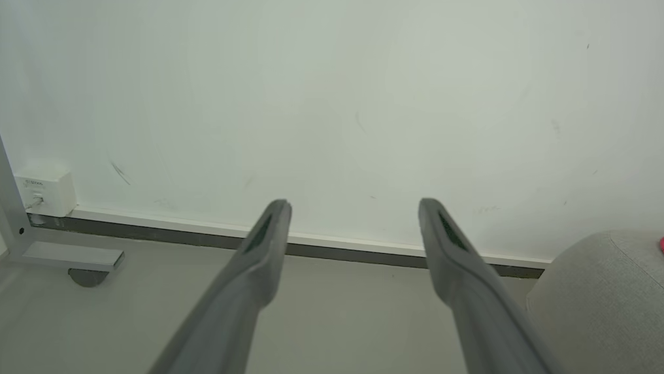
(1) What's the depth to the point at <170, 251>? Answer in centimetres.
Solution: 75.5cm, roughly.
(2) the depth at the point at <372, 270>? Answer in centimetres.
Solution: 81.4cm.
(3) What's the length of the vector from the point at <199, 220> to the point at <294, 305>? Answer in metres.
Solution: Close to 0.292m.
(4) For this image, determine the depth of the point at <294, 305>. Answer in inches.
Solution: Maybe 27.1in.
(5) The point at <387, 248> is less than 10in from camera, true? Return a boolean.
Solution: false
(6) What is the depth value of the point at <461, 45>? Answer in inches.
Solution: 22.3in.
